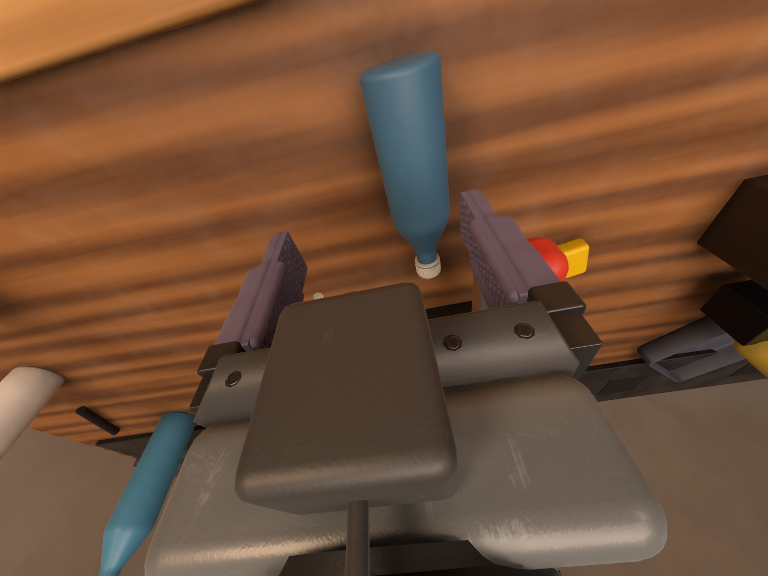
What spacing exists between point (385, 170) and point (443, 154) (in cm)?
4.3

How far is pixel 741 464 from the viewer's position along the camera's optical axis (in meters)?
2.17

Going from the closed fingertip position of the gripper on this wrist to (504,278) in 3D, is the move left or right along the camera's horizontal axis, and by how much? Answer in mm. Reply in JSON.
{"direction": "right", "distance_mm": 46}

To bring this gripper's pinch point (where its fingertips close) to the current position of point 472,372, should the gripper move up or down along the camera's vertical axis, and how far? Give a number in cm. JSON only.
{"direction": "down", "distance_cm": 5.1}

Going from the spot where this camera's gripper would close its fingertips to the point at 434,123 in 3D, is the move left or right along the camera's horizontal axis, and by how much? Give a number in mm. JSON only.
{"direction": "right", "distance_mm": 37}

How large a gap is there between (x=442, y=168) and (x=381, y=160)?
0.04m

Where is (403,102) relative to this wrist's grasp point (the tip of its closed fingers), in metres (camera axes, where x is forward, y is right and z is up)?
(0.006, 0.016, 0.079)

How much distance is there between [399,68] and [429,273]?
17.1 centimetres

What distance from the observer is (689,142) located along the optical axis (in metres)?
0.24

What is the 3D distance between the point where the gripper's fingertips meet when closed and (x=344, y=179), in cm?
11.5

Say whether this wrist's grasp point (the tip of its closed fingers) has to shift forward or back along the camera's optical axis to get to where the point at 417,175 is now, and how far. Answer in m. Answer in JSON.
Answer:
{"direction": "forward", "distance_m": 0.038}

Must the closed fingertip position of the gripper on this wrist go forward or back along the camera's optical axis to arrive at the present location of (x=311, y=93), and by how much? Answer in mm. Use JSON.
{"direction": "forward", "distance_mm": 42}

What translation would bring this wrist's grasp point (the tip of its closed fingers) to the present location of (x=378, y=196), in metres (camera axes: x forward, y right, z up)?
(0.102, -0.001, 0.056)

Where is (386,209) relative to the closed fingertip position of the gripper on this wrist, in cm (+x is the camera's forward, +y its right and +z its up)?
(11.2, 0.7, 4.6)

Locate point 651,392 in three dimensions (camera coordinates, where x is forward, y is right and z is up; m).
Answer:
(0.621, 0.617, -0.241)

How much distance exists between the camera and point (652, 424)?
8.073 ft

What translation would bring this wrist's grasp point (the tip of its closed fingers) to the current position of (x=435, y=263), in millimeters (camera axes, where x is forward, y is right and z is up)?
(118, 56, -7)

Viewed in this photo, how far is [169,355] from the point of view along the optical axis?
16.46 inches

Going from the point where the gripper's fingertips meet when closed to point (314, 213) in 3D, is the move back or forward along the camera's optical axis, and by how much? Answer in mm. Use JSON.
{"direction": "forward", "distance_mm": 110}

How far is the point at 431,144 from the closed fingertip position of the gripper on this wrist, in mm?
79
